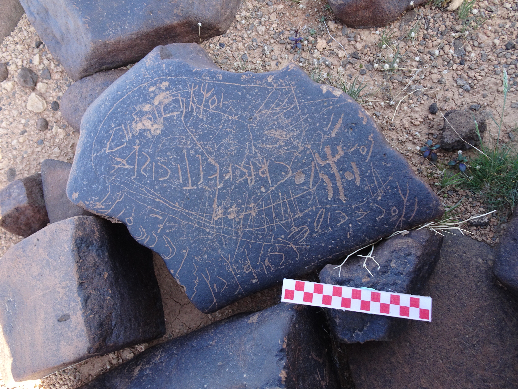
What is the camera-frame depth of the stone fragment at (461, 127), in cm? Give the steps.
Opposite edges: (442, 129), (486, 129)
Real size parallel to the image plane ≈ 6.2 cm
Size in the image = 486 - 442 = 44 px
Focal length ≈ 360 px
Distance = focal length * real size / size in the image = 360 * 6.2 / 44 = 50.7 cm
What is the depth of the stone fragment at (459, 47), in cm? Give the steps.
Opposite edges: (457, 40), (457, 56)
Real size parallel to the image plane ≈ 2.6 cm
Size in the image = 56 - 40 = 16 px
Distance = focal length * real size / size in the image = 360 * 2.6 / 16 = 58.5 cm
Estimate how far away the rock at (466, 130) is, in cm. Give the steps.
Opposite edges: (442, 130), (485, 130)
Real size parallel to the image plane ≈ 6.2 cm
Size in the image = 485 - 442 = 43 px
Distance = focal length * real size / size in the image = 360 * 6.2 / 43 = 51.9 cm
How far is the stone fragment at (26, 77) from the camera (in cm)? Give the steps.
Opposite edges: (17, 74), (36, 82)
Real size parallel to the image plane ≈ 3.3 cm
Size in the image = sqrt((36 - 17)^2 + (82 - 74)^2) = 21 px
Distance = focal length * real size / size in the image = 360 * 3.3 / 21 = 56.6 cm
